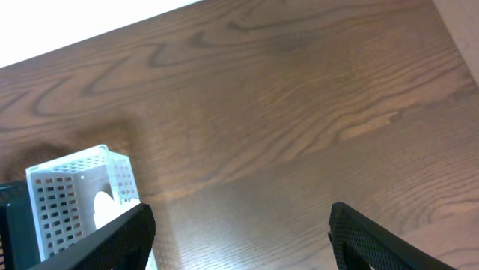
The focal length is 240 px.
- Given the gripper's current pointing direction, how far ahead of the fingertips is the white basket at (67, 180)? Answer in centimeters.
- Still 27.4 cm.
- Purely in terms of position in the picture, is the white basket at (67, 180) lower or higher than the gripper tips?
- The white basket at (67, 180) is higher in the picture.
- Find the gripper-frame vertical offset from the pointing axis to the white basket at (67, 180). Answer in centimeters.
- The gripper should go 17.7 cm down.
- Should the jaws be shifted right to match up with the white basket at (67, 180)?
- no
